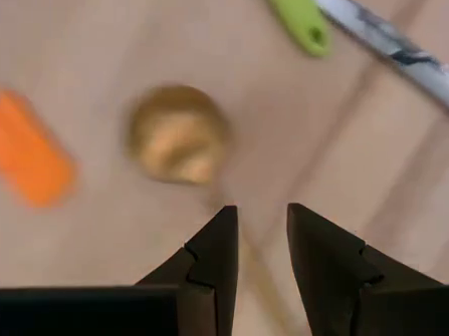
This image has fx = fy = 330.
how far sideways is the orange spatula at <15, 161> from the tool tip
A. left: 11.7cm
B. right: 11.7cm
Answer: A. left: 11.7cm
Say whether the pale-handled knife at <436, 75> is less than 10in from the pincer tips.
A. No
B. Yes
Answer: B. Yes
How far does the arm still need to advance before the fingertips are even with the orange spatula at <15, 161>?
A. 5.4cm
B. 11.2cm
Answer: A. 5.4cm
